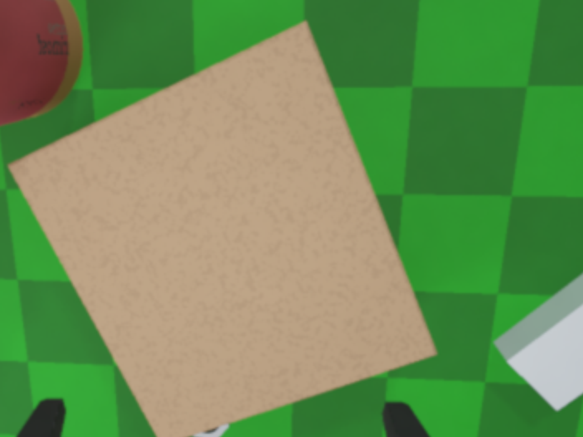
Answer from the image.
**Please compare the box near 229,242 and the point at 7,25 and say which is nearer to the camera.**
The point at 7,25.

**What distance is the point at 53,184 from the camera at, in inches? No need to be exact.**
7 inches.

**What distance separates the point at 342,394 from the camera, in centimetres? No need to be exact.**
24 centimetres.

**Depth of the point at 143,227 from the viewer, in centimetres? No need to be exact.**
18 centimetres.

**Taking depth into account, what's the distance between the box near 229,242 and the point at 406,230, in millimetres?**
74 millimetres.

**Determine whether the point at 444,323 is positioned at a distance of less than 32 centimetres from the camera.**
Yes.

